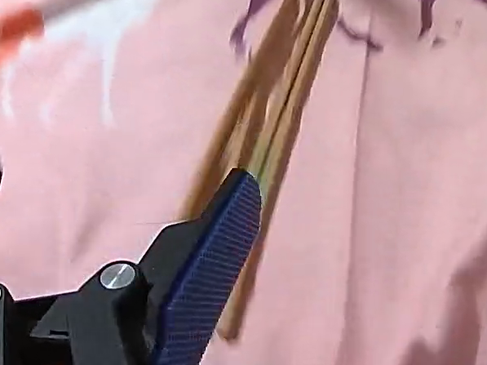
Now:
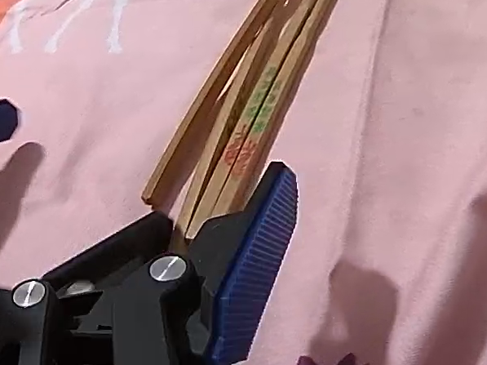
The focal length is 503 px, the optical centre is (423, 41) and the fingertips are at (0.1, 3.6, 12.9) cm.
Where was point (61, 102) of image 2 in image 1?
[63, 177]
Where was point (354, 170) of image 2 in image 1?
[346, 248]
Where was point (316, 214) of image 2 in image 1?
[317, 288]
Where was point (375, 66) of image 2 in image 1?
[357, 141]
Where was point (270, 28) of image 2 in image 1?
[257, 100]
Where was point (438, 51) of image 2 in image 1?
[414, 123]
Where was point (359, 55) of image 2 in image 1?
[341, 130]
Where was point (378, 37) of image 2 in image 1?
[358, 110]
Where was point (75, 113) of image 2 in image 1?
[78, 190]
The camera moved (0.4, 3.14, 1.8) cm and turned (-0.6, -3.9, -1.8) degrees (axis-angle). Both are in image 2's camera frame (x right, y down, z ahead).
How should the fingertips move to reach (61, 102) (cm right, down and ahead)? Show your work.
Match in image 1: (63, 177)
Lens distortion: too large to triangulate
Depth by eye ~ 19.5 cm
Right of the camera ~ -17.4 cm
Down from the camera ~ 2.9 cm
Offset = (right, down, depth) - fingertips = (-17.4, 2.9, 19.5) - (0.1, 3.6, 12.9) = (-17.5, -0.7, 6.6) cm
Would closing now pinch that exact spot? no
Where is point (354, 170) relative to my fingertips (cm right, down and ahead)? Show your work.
Match in image 1: (346, 248)
Lens distortion: too large to triangulate
Depth by eye ~ 16.3 cm
Right of the camera = (x - centre x) * depth / focal length = (354 - 423) * 16.3 / 503 = -2.2 cm
Down from the camera = (y - centre y) * depth / focal length = (170 - 41) * 16.3 / 503 = 4.2 cm
Offset = (right, down, depth) - fingertips = (-2.2, 4.2, 16.3) - (0.1, 3.6, 12.9) = (-2.3, 0.6, 3.4) cm
Would closing now pinch that exact spot? no
